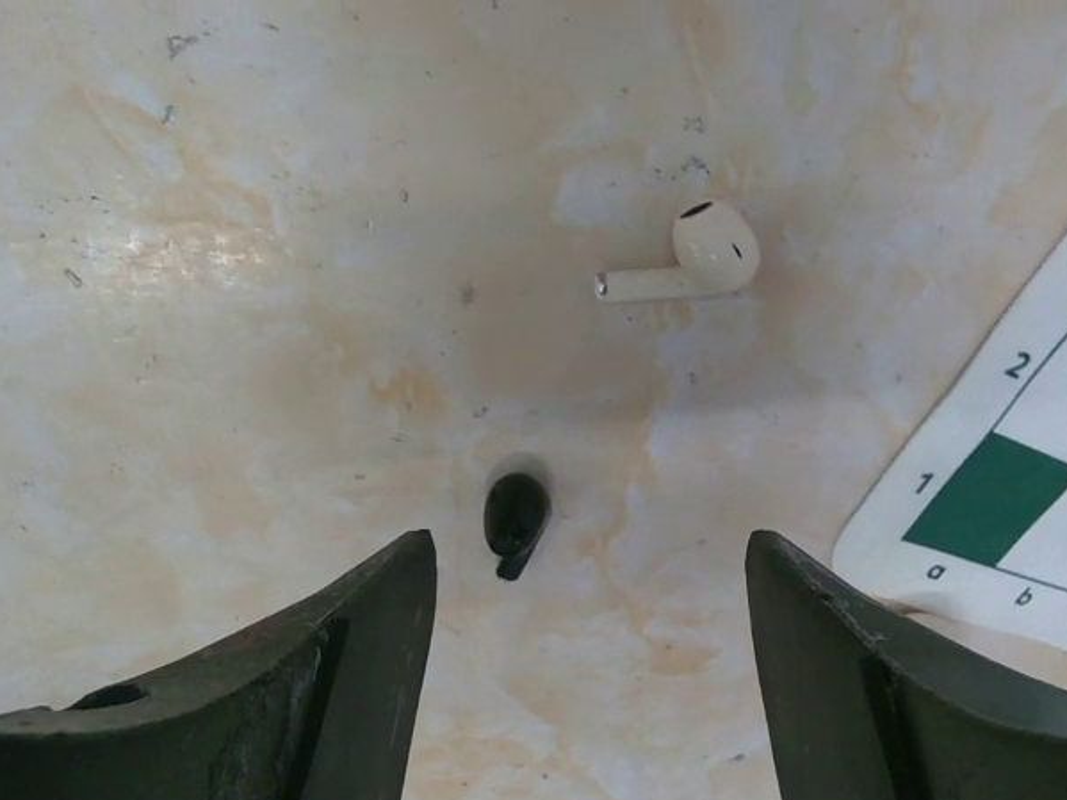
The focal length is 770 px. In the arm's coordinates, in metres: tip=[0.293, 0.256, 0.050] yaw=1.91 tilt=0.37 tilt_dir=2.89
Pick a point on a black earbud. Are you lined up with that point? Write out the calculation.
Black earbud: pixel (517, 508)
Going straight down, the gripper lands at: (561, 449)
Offset right in the image ≈ -0.012 m
Offset up in the image ≈ -0.009 m
Image right, in the arm's axes = (cos(yaw), sin(yaw)) = (cos(1.91), sin(1.91)) = (-0.333, 0.943)
Image up, in the arm's axes = (-sin(yaw), cos(yaw)) = (-0.943, -0.333)
Move = offset right × image right + offset up × image up = -0.012 × (-0.333, 0.943) + (-0.009) × (-0.943, -0.333) = (0.012, -0.008) m
Goal = tip + move = (0.293, 0.256) + (0.012, -0.008) = (0.305, 0.248) m
Distance to move = √(0.012² + (-0.008)²) = 0.014 m
Lined up (within 0.02 m)? 0.014 < 0.02, so yes
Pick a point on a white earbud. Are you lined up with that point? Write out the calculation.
White earbud: pixel (716, 250)
Going straight down, the gripper lands at: (561, 449)
Offset right in the image ≈ 0.027 m
Offset up in the image ≈ 0.050 m
Image right, in the arm's axes = (cos(yaw), sin(yaw)) = (cos(1.91), sin(1.91)) = (-0.333, 0.943)
Image up, in the arm's axes = (-sin(yaw), cos(yaw)) = (-0.943, -0.333)
Move = offset right × image right + offset up × image up = 0.027 × (-0.333, 0.943) + 0.050 × (-0.943, -0.333) = (-0.056, 0.009) m
Goal = tip + move = (0.293, 0.256) + (-0.056, 0.009) = (0.237, 0.265) m
Distance to move = √((-0.056)² + 0.009²) = 0.057 m
Lined up (within 0.02 m)? 0.057 ≥ 0.02, so no
